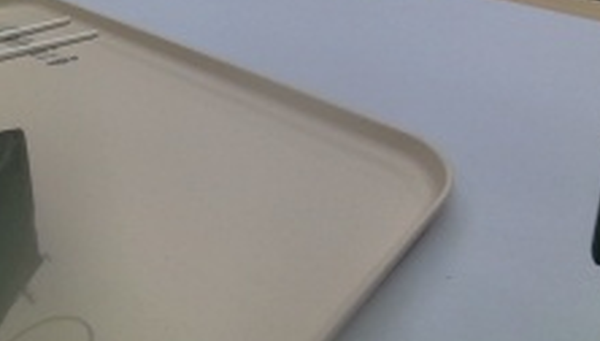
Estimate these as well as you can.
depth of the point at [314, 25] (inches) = 16.2
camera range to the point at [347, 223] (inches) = 9.8
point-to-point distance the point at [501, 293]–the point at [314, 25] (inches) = 9.8
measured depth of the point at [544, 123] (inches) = 12.4
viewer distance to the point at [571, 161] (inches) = 11.4
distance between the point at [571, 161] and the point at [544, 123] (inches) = 1.3
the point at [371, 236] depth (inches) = 9.5
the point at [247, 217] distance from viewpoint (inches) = 9.8
